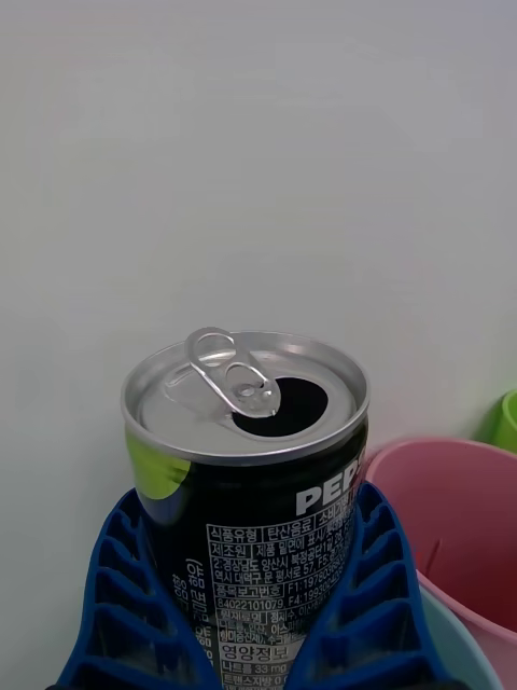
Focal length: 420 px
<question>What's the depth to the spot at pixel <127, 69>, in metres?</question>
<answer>Approximately 0.141 metres.</answer>
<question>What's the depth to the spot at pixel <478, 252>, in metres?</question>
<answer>Approximately 0.284 metres.</answer>
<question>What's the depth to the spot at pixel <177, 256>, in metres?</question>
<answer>Approximately 0.175 metres.</answer>
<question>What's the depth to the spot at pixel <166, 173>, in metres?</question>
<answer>Approximately 0.160 metres.</answer>
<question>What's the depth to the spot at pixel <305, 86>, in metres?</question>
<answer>Approximately 0.176 metres.</answer>
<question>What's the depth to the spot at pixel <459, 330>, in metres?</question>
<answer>Approximately 0.309 metres.</answer>
